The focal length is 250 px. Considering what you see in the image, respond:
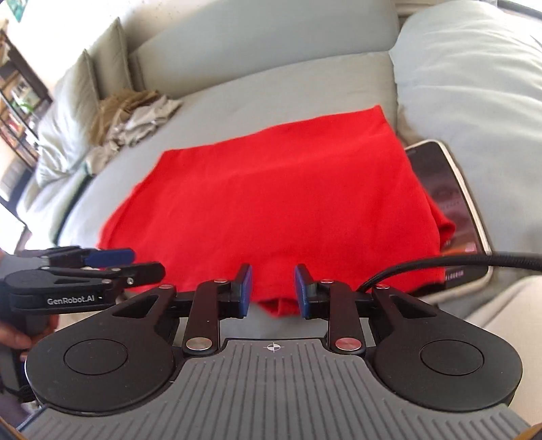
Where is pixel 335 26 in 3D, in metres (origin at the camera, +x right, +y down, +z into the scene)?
(0.134, -0.434, 0.455)

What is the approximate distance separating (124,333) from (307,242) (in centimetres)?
17.4

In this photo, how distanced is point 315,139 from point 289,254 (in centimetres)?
17.6

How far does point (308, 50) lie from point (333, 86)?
0.193 m

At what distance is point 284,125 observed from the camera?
36.7cm

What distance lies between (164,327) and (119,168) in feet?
2.073

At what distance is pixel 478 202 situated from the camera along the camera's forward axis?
16.5 cm

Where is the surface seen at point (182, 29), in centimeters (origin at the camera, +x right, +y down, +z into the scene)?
(-29.7, -58.2, 59.9)

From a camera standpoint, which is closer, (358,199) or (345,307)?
(345,307)

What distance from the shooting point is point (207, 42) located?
0.598 m

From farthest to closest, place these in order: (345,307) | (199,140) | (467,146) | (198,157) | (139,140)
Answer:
(139,140) → (199,140) → (198,157) → (467,146) → (345,307)

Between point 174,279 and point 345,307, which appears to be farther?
point 174,279

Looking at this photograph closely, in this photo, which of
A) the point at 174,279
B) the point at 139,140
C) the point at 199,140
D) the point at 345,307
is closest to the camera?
the point at 345,307

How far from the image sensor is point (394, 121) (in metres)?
0.316

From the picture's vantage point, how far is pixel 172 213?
317 millimetres

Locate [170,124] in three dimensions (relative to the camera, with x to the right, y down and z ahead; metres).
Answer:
(-0.276, -0.233, 0.583)

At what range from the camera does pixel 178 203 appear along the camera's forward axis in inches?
12.85

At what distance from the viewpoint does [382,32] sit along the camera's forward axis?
422 mm

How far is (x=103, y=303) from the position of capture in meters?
0.138

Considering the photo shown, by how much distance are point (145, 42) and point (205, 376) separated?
1.045m

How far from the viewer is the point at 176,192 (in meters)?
0.348

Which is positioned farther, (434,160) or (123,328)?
(434,160)
